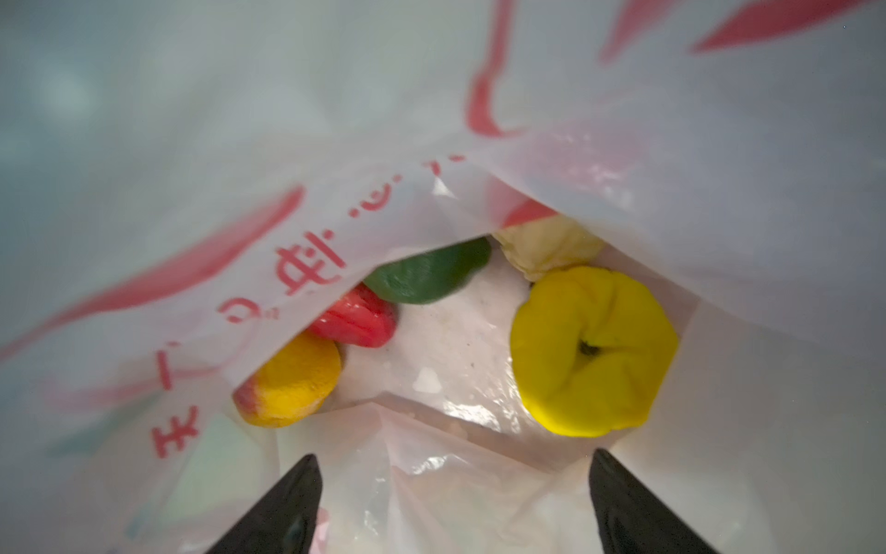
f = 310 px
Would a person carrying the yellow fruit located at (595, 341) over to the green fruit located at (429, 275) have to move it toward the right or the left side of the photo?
left
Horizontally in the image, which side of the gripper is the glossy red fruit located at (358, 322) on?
left
